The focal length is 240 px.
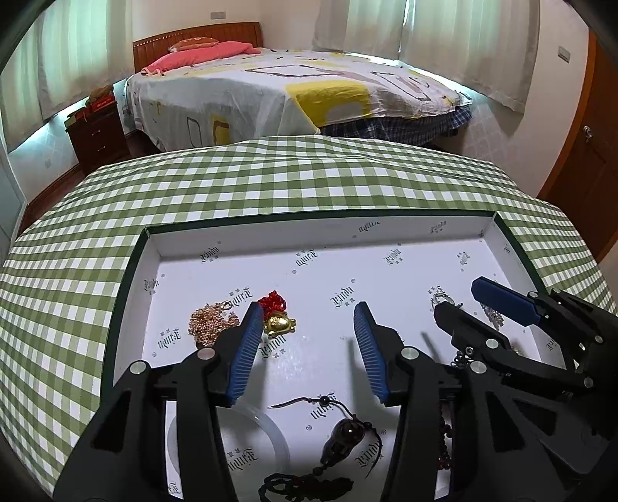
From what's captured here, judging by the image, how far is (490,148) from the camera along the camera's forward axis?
3.714 feet

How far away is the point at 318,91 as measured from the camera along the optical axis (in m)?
0.356

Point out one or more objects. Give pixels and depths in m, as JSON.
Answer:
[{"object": "small gold charm", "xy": [279, 323], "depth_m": 0.144}, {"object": "white tray", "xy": [309, 247], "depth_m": 0.190}, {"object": "checked tabletop", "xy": [270, 182], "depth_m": 0.251}]

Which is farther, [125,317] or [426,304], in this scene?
[426,304]

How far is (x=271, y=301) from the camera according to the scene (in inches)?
5.63

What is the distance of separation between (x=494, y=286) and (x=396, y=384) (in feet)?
0.362

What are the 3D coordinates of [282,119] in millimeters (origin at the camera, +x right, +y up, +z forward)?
(-44, 214, 352)

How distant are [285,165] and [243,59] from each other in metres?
1.191

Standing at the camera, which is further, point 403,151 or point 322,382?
point 403,151

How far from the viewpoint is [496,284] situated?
12.2 cm

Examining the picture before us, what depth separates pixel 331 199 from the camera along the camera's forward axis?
235 mm

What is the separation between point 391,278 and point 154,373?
0.543ft

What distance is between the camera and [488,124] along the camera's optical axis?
1.052 m

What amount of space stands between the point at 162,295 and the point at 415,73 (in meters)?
1.594

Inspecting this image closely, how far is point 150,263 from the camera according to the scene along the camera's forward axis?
157 millimetres

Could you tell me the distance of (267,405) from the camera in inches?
4.48

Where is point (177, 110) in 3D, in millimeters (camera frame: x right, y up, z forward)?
(-441, 462, 603)

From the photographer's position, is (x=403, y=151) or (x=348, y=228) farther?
(x=403, y=151)
